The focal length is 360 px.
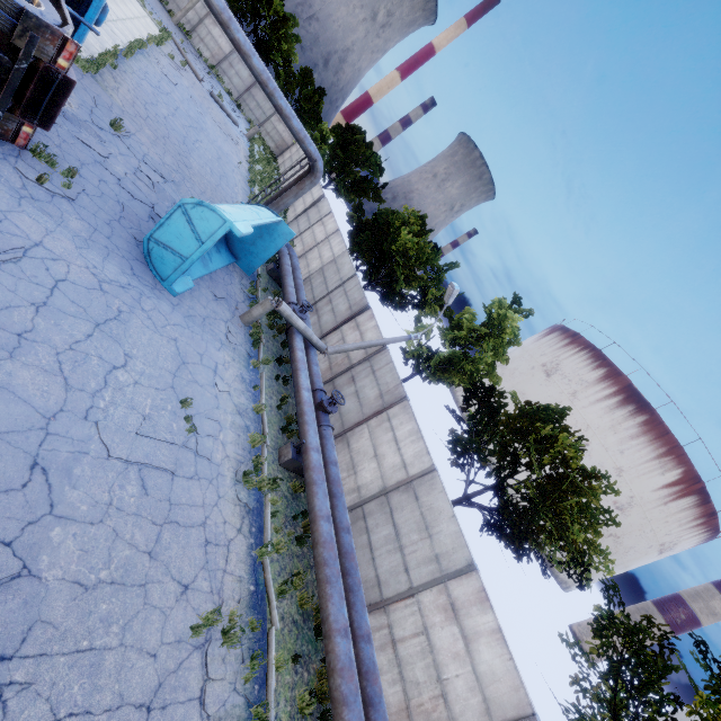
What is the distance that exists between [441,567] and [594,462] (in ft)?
234

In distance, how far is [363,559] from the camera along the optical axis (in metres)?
11.0

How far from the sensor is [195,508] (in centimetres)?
743

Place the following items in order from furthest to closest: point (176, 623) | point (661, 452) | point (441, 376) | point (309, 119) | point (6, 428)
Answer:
point (661, 452)
point (309, 119)
point (441, 376)
point (176, 623)
point (6, 428)

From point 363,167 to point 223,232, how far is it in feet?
97.0

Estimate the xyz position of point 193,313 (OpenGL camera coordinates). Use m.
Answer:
(-5.09, 1.42, -10.96)

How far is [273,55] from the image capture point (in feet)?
127

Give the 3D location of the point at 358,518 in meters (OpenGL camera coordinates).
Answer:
(-0.06, -5.19, -11.83)

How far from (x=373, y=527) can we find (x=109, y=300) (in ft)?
31.6

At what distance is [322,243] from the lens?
2359 cm

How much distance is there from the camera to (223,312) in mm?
12594

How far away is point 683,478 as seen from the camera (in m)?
63.1

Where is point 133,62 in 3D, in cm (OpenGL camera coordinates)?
(-1103, 1448, -1752)

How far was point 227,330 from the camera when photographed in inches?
479

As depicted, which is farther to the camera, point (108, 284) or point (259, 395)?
point (259, 395)

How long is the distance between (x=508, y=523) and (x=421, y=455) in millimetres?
6456

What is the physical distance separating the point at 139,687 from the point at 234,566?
8.30 feet

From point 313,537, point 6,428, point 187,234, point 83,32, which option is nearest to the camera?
point 6,428

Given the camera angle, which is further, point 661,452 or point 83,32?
point 661,452

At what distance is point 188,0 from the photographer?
30812 millimetres

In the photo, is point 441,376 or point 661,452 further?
point 661,452

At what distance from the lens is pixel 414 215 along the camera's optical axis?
22.1 meters

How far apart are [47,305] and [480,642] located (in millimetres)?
11843
